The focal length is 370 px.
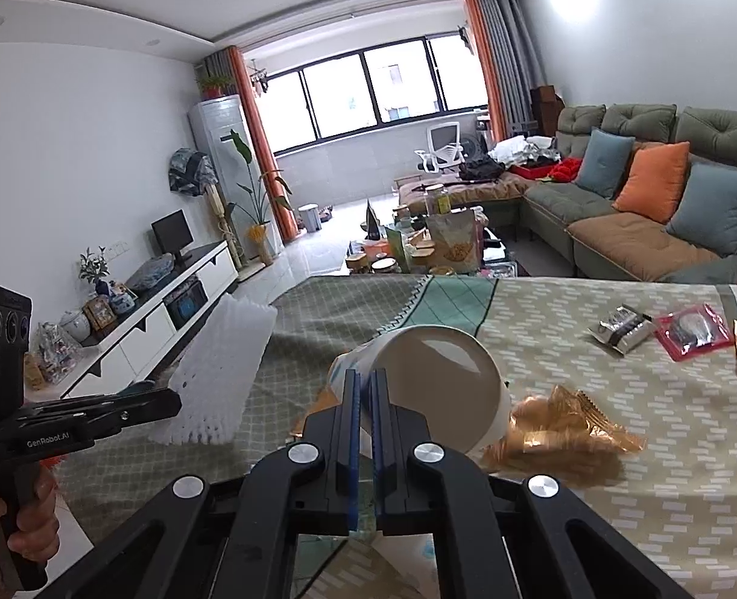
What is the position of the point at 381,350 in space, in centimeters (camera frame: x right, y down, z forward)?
(0.5, 1.9, 14.2)

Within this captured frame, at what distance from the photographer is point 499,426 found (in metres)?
0.135

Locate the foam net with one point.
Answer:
[224,371]

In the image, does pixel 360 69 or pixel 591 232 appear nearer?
pixel 591 232

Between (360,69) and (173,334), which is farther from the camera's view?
(360,69)

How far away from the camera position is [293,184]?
485.7 cm

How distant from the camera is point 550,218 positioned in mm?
1752

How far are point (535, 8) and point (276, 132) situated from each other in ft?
12.223

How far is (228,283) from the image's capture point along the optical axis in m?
2.853

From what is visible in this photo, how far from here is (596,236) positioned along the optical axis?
4.184 feet

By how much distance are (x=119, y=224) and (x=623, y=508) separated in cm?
276.3

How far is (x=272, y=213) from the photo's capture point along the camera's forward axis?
3.593m

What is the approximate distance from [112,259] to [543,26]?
4.089 m

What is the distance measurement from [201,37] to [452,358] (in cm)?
392.2

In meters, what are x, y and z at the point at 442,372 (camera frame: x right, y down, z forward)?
(0.029, 0.029, 0.142)

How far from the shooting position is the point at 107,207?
6.524 ft

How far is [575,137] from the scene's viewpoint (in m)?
2.189

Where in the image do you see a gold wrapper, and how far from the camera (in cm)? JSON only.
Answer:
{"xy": [560, 424], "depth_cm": 19.5}
